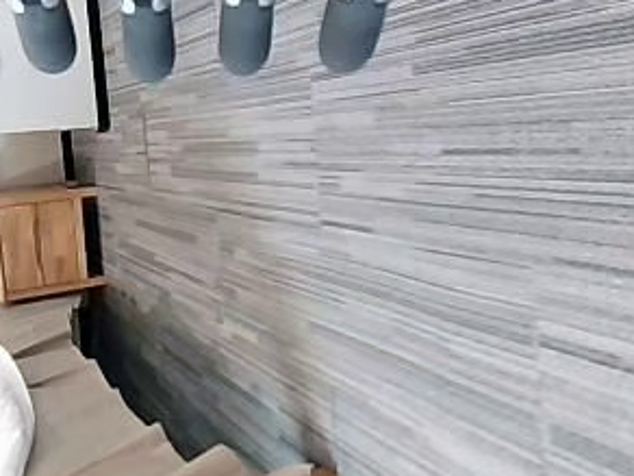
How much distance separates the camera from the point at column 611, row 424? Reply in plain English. Seen from the camera, the point at column 611, row 424 lies at a depth of 73.4 cm.
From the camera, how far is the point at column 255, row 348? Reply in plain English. In camera coordinates, the point at column 255, row 348 has a depth of 132.1 cm.
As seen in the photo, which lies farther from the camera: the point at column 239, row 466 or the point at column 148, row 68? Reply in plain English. For the point at column 239, row 466 versus the point at column 148, row 68, the deeper object is the point at column 239, row 466.
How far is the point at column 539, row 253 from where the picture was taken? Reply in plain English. The point at column 539, row 253 sits 76.0 cm from the camera.
